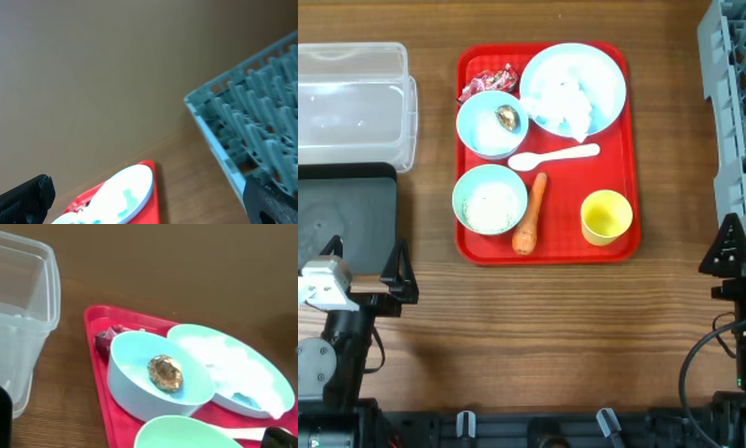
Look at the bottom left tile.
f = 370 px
**Question:** Is it the point at (42, 278) or the plate @ (271, 372) that's farther from the camera?
**Answer:** plate @ (271, 372)

**Question:** Is it the point at (89, 332) or the point at (186, 321) that's farther from the camera?
**Answer:** point at (186, 321)

**Question:** Is it the point at (265, 271) or the point at (120, 309) that's farther from the camera?
**Answer:** point at (265, 271)

**Question:** Is it the point at (150, 266) or the point at (280, 302) that's farther from the camera?
**Answer:** point at (280, 302)

